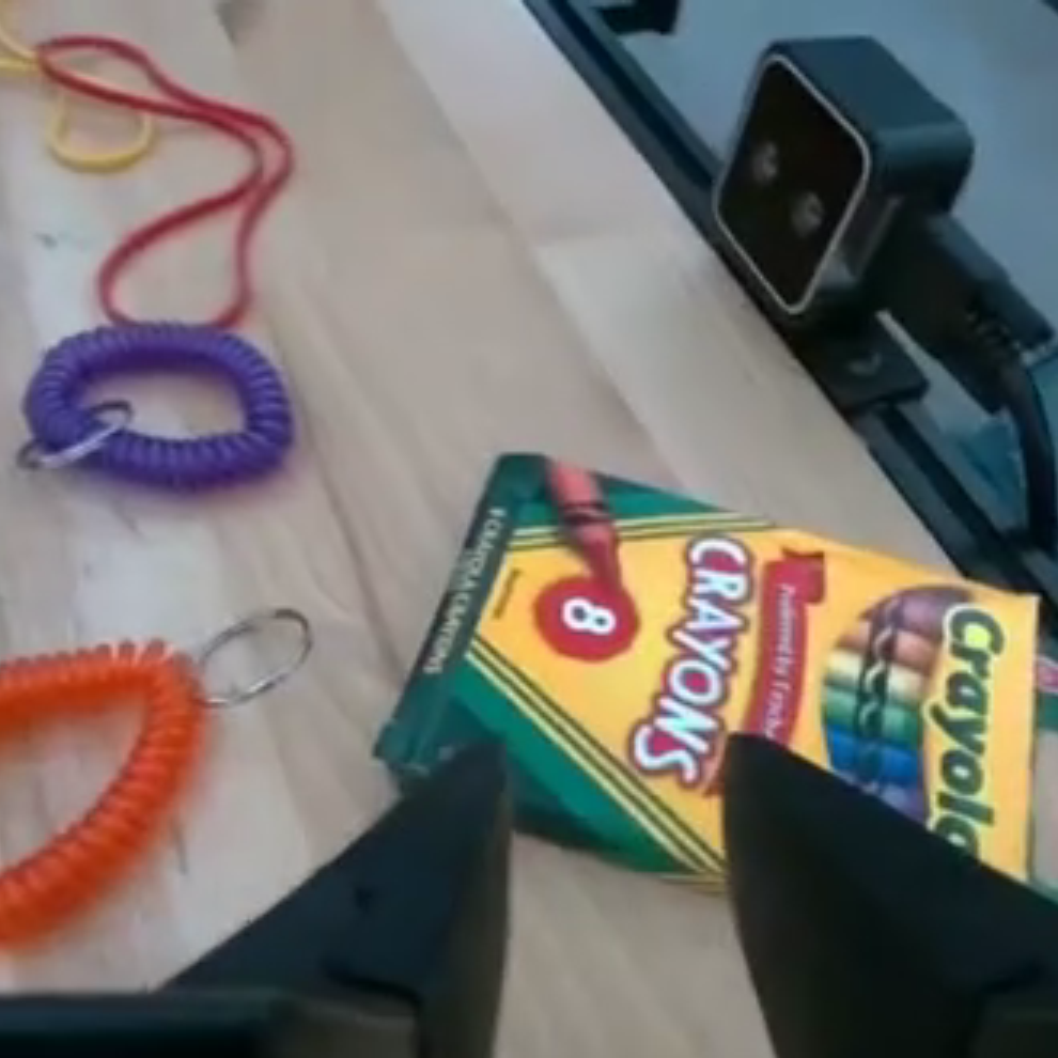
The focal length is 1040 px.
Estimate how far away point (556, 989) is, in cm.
16.0
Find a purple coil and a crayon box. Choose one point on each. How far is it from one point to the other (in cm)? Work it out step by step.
Purple coil: pixel (174, 463), depth ~ 20.1 cm
Crayon box: pixel (658, 623), depth ~ 18.1 cm
Offset in the image plane ~ 9.6 cm
Depth offset = 20.1 - 18.1 = 2.0 cm
Total distance = sqrt(offset in the image plane**2 + depth offset**2) = sqrt(9.6**2 + 2.0**2) = 9.8 cm
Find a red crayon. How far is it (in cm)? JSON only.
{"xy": [575, 485], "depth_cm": 19.9}
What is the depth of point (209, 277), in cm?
24.4
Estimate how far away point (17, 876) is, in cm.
15.8
